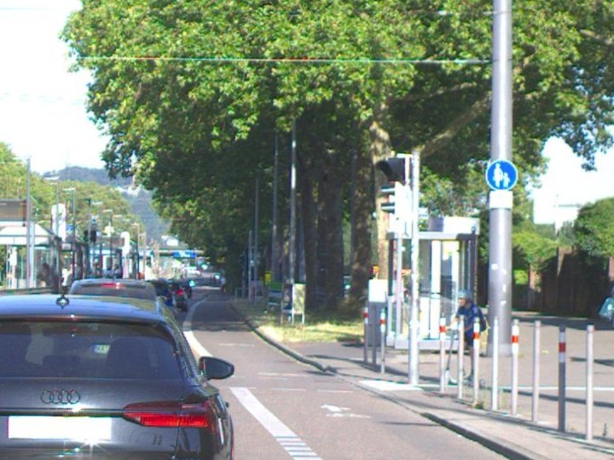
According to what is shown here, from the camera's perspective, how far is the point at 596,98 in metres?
78.2

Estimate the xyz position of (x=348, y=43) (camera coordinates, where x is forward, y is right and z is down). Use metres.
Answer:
(69.76, 0.97, -4.40)

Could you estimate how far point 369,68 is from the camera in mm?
69032

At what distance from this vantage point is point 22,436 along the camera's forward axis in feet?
46.0

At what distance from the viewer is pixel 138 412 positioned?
1447 cm

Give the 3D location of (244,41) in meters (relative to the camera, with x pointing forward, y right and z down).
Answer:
(71.76, -1.54, -4.61)

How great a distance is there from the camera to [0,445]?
46.7 ft

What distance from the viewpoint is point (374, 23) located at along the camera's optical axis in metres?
70.1

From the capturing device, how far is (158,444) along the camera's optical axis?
14.4m

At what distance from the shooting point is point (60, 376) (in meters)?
14.5

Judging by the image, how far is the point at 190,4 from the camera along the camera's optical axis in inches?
2981

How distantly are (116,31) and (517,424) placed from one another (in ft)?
156

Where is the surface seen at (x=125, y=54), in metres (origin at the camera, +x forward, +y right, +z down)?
(78.35, -4.86, -4.70)

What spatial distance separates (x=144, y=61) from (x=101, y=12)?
5.15m
